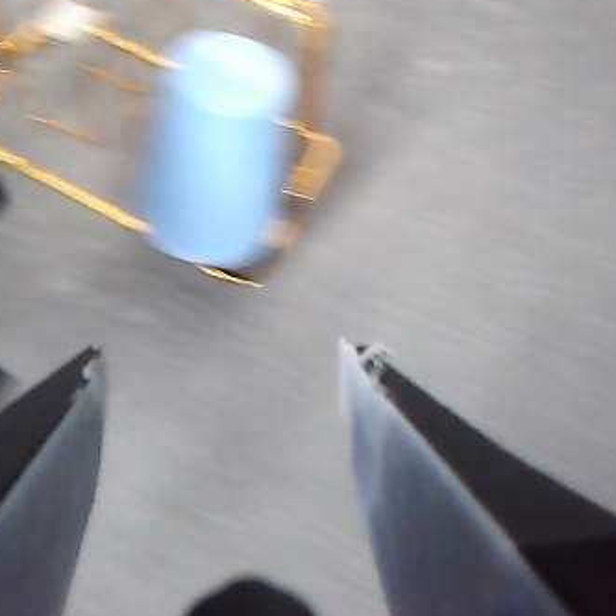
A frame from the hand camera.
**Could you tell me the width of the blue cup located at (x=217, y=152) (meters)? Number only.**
0.072

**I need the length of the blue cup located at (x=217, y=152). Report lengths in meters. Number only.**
0.123

